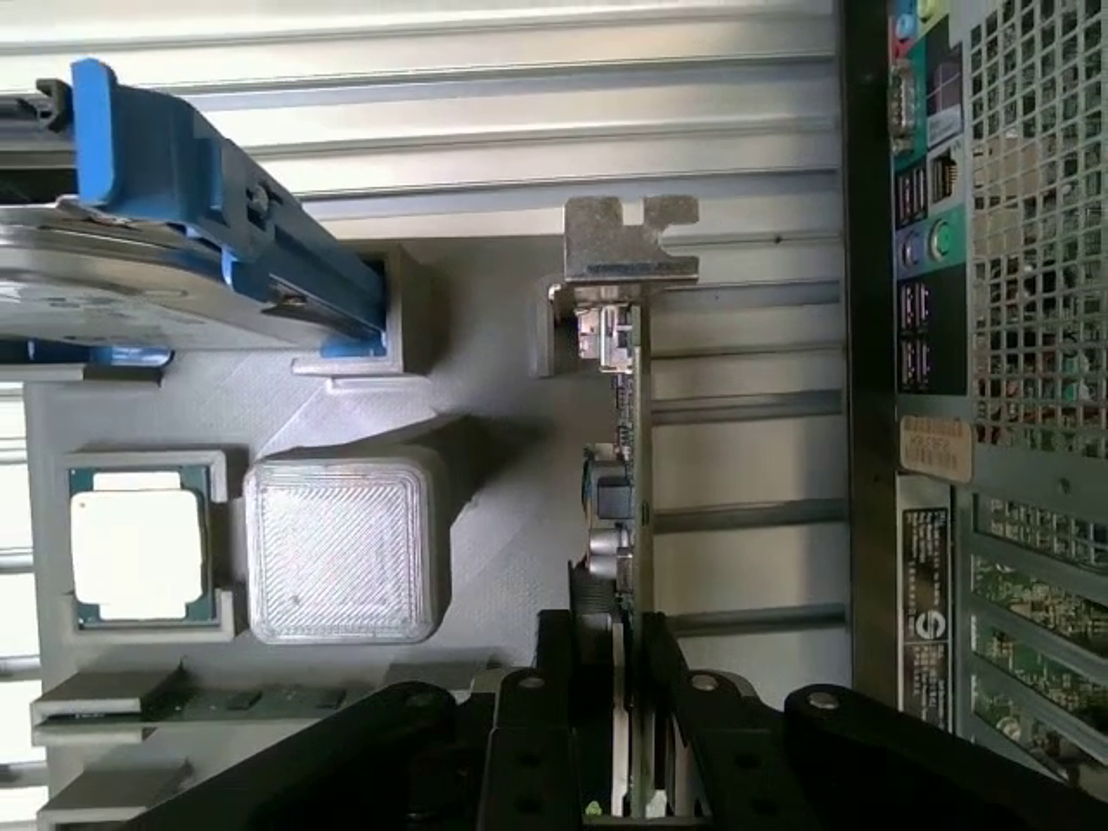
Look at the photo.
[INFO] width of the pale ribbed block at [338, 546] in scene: 2.9 cm
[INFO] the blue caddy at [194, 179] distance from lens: 8.7 cm
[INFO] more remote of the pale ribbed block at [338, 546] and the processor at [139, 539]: the processor
